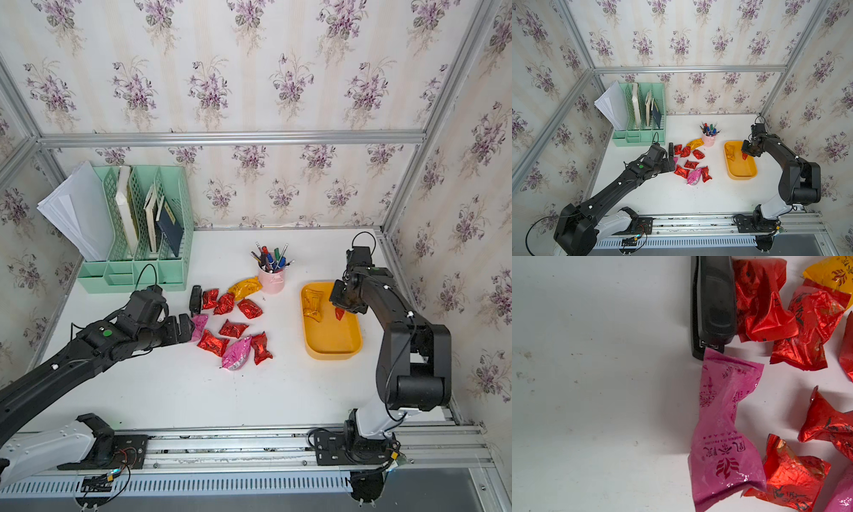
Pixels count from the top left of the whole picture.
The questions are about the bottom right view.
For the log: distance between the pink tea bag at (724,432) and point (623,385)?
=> Approximately 9.8 centimeters.
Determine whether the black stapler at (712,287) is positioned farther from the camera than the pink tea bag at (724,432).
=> Yes.
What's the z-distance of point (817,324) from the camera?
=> Approximately 21.8 centimeters.
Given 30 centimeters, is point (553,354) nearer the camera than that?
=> Yes.
